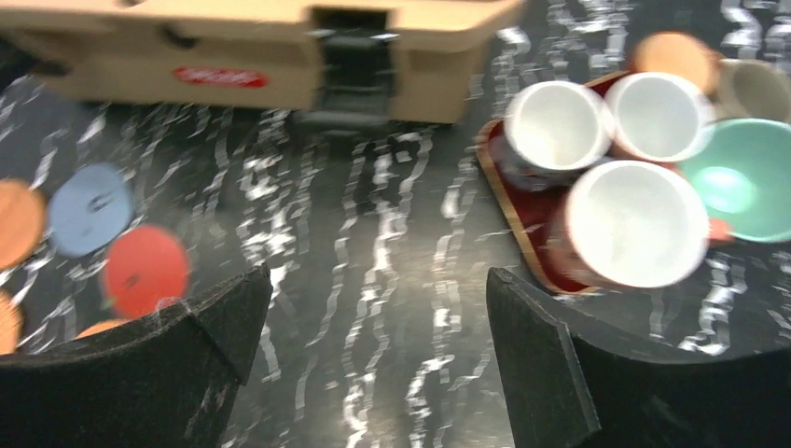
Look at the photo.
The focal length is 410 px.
Q1. What distance is the wooden coaster located at (20,200) from the camera at? Use centimeters. Tell me briefly.
A1. The depth is 39 centimeters.

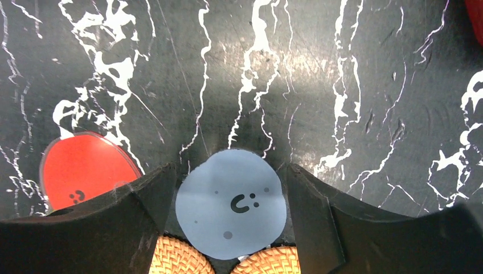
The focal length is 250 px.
Q2. What distance is the blue-grey coaster located at (230,200) from the camera at? Use centimeters. Tell me briefly.
A2. The depth is 18 centimeters.

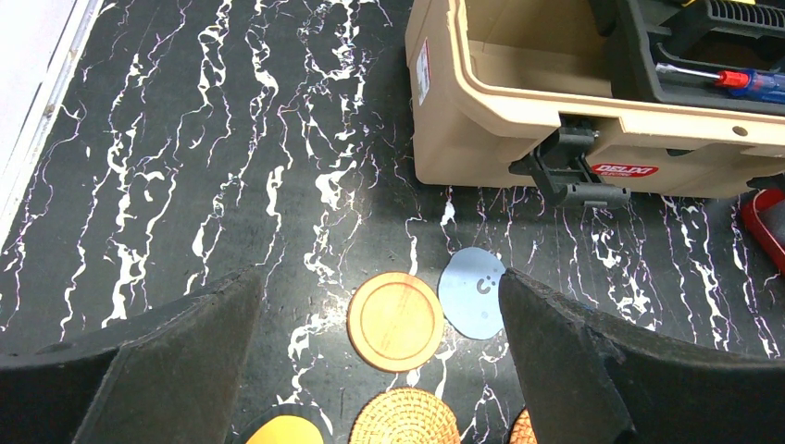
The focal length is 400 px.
Q3. What distance is the orange black-marked coaster located at (290,423) from the camera at? Use centimeters. Tell me briefly.
A3. The depth is 32 centimeters.

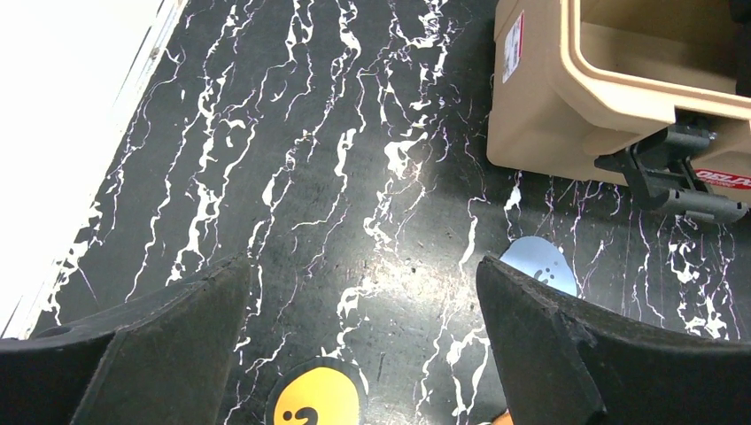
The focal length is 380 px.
Q4. What distance is the orange black-marked coaster located at (316,397) from the camera at? Use centimeters. Tell me briefly.
A4. The depth is 32 centimeters.

